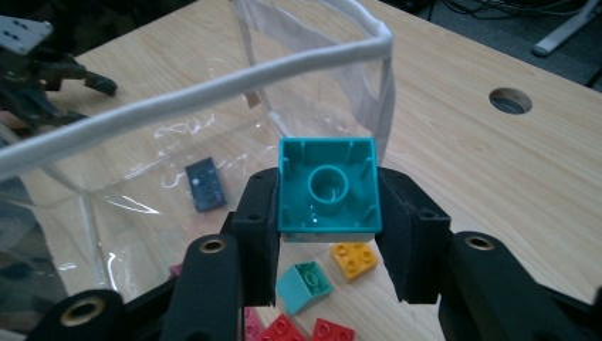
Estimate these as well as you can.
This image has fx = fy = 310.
Would the dark blue brick at pixel column 206, row 183 make it through a 5 cm-wide passage? Reply YES or NO.
YES

Tell which is farther away: the teal brick at pixel column 328, row 186 or the dark blue brick at pixel column 206, row 183. Tell me briefly.
Looks like the dark blue brick.

